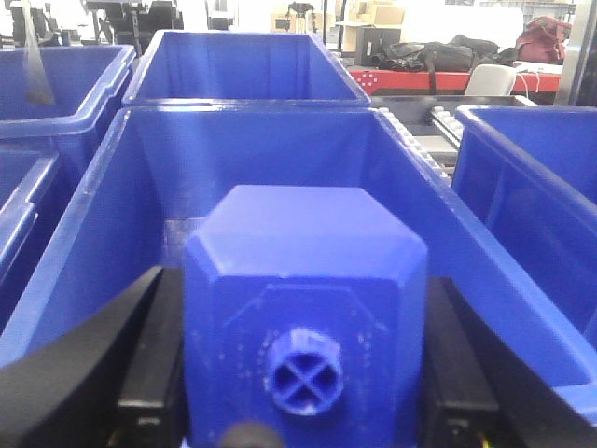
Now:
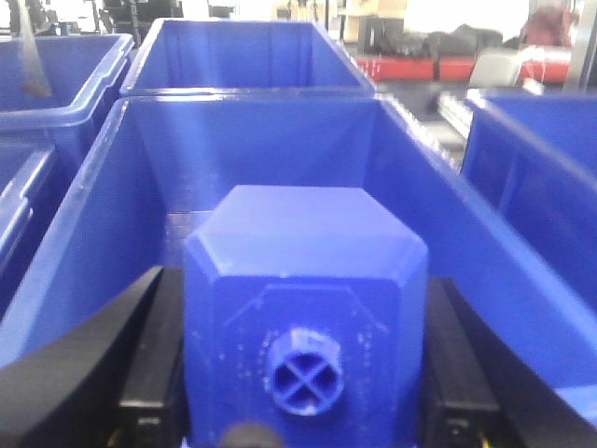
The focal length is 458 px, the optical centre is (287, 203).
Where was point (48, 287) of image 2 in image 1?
[54, 288]
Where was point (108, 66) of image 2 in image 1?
[111, 77]
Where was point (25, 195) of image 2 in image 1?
[31, 200]
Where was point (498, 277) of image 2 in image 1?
[483, 283]
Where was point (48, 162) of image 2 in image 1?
[52, 169]
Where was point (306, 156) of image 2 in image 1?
[302, 165]
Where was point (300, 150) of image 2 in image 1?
[297, 160]
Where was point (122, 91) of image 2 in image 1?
[124, 100]
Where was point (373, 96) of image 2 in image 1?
[368, 108]
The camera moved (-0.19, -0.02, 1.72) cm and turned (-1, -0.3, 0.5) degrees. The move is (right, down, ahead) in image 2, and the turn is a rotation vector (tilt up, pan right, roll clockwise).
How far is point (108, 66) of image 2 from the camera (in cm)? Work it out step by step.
Same point in image 1: (111, 77)
Lens distortion: small
Without the rotation = (111, 77) rotated by (1, 0.3, -0.5) degrees = (112, 70)
Parallax in x = 112 - 108 = 4 px, too small to triangulate
Depth by eye ≈ 59.8 cm
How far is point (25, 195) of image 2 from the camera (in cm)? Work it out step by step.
Same point in image 1: (31, 200)
Lens distortion: small
Without the rotation = (31, 200) rotated by (1, 0.3, -0.5) degrees = (34, 194)
Parallax in x = 34 - 25 = 9 px, too small to triangulate
Depth by eye ≈ 39.1 cm
